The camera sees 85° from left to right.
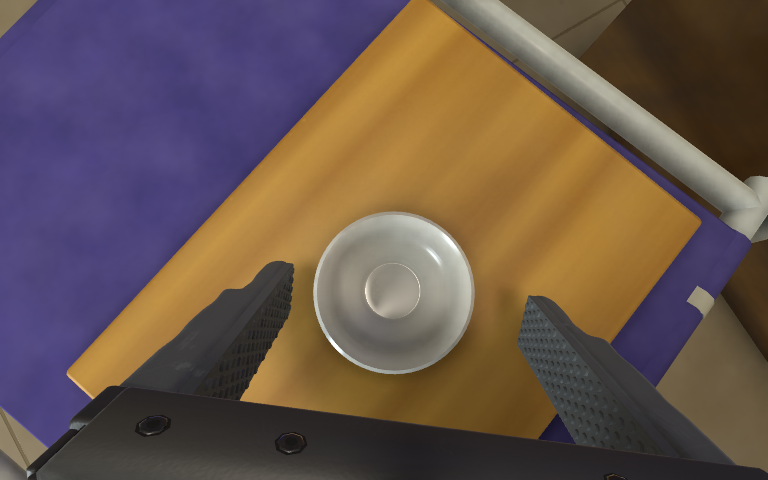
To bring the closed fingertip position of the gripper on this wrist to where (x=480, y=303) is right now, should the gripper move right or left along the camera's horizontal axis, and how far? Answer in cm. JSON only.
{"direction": "right", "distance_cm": 4.4}

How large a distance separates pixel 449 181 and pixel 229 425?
7.88 inches

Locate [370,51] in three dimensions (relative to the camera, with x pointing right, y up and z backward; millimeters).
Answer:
(-8, 113, -253)

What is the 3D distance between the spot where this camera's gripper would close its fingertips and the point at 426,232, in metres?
0.05

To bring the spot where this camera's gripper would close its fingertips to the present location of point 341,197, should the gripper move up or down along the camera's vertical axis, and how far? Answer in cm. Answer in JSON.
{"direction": "up", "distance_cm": 5.2}

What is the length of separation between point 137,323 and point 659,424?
239 millimetres

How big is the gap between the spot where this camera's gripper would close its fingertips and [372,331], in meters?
0.05

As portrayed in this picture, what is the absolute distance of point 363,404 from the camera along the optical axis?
229mm

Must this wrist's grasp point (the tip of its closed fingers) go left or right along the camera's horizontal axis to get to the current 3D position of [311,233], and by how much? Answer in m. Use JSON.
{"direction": "left", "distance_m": 0.051}

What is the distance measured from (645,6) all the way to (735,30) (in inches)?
3.46

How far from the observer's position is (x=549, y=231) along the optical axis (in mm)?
243

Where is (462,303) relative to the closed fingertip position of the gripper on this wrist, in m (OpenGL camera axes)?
(0.029, -0.004, -0.029)

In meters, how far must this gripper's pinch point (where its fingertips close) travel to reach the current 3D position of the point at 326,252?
0.05

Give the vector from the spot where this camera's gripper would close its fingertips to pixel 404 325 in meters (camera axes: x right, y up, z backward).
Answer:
(0.001, -0.018, -0.043)

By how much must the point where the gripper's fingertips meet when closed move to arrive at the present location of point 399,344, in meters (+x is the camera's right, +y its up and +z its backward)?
(-0.002, -0.027, -0.038)

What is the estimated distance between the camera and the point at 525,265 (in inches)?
9.46

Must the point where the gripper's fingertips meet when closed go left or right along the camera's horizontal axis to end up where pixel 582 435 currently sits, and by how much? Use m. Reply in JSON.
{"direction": "right", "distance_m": 0.047}

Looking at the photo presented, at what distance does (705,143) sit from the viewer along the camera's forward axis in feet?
1.41

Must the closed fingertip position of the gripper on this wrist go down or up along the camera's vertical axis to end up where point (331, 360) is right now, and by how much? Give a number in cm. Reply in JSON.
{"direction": "down", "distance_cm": 3.8}

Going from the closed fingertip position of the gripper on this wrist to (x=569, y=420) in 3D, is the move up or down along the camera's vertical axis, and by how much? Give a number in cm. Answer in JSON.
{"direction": "down", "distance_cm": 2.8}
